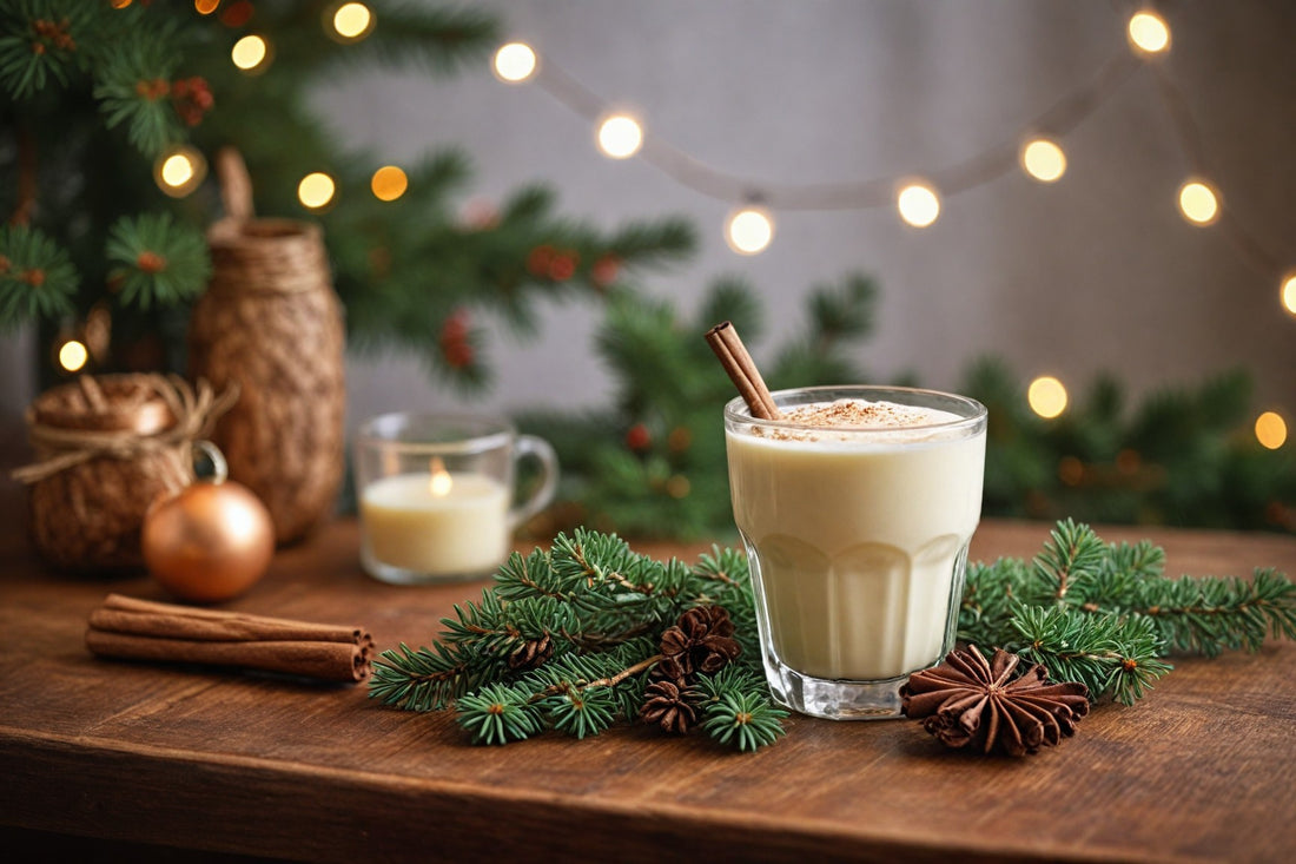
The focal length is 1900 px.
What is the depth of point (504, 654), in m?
0.556
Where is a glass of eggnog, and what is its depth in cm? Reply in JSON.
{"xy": [854, 536], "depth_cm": 53.0}
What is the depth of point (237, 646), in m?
0.581
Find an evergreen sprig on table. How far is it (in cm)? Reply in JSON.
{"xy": [595, 648], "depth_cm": 56.3}
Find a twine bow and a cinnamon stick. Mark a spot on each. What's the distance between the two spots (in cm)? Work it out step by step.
Twine bow: at (132, 442), depth ≈ 66.1 cm
Cinnamon stick: at (229, 639), depth ≈ 58.6 cm
Gap across the image ≈ 7.8 cm
Depth gap = 66.1 - 58.6 = 7.5 cm
Straight-line distance = sqrt(gap across the image^2 + depth gap^2) = sqrt(7.8^2 + 7.5^2) = 10.8 cm
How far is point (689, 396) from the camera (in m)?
0.777
